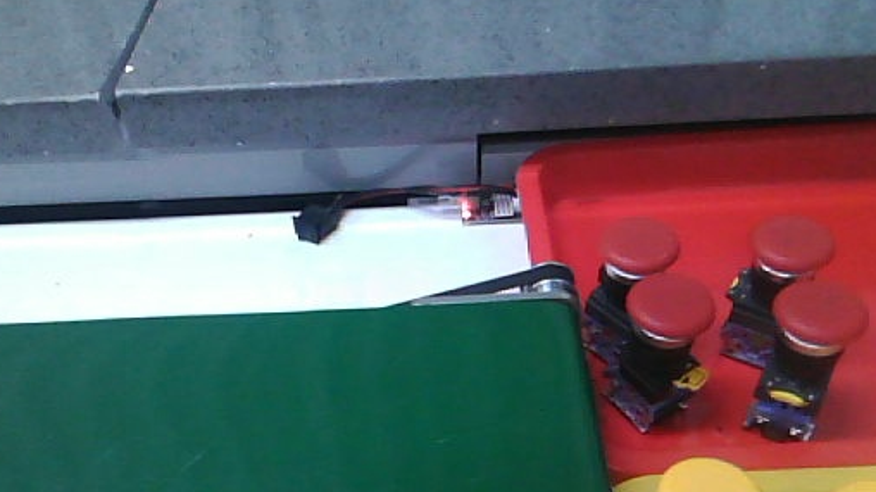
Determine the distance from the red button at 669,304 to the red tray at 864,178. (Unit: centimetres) ~25.1 cm
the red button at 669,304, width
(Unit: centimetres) ~3.7 cm
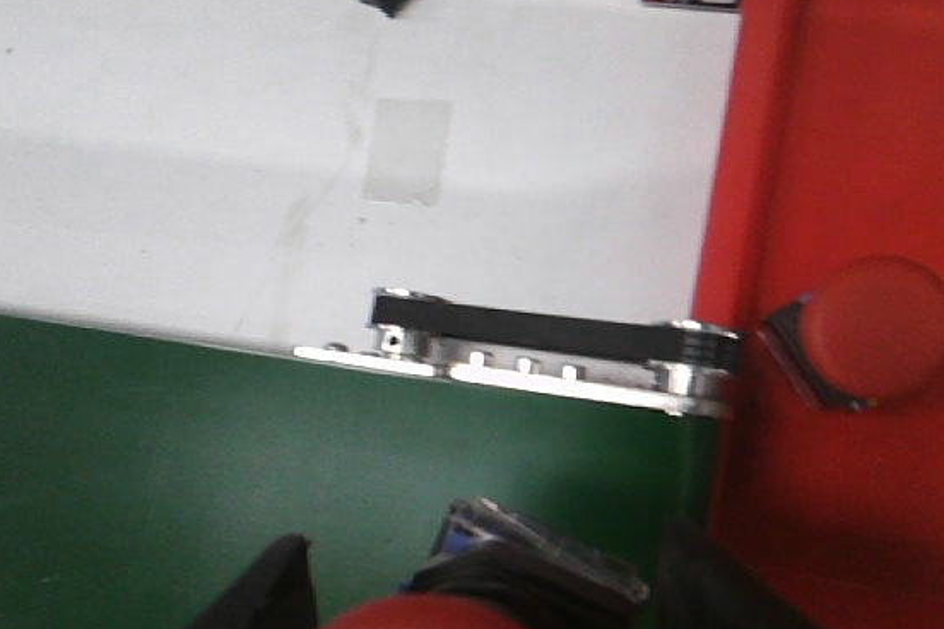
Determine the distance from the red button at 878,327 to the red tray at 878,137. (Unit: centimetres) ~11.0 cm
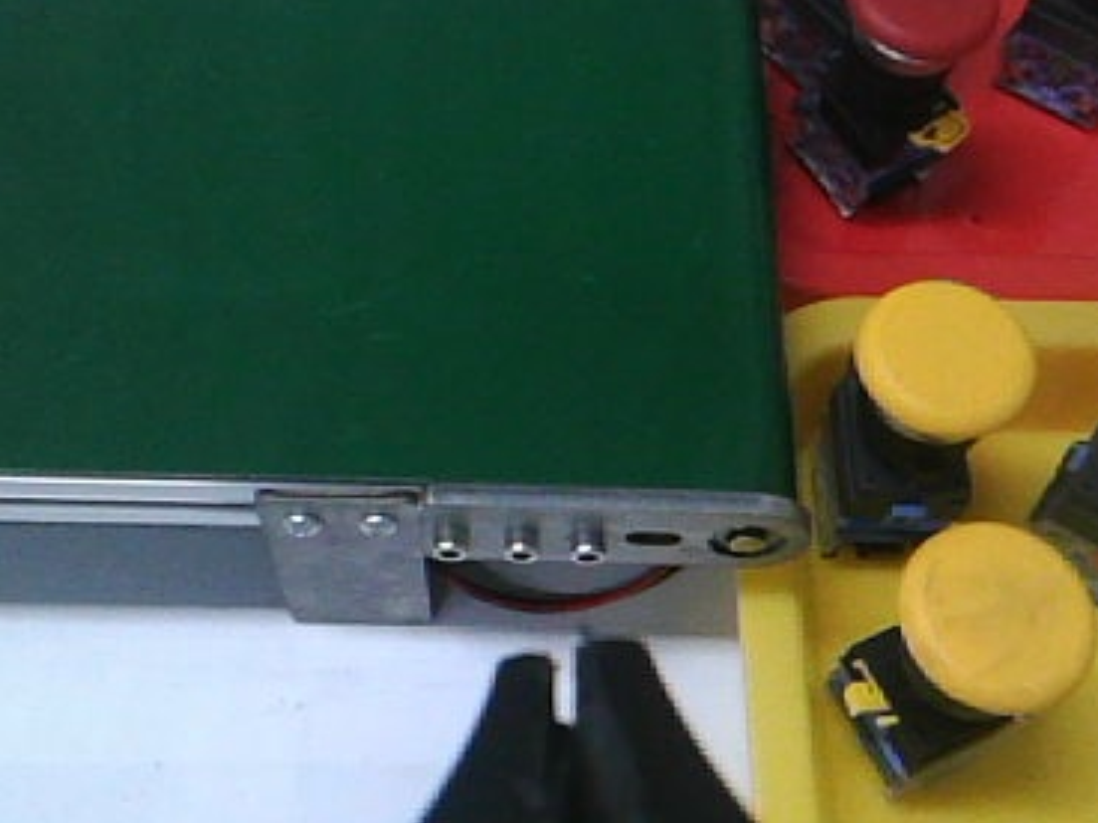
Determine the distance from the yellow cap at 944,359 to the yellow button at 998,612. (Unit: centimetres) ~5.6 cm
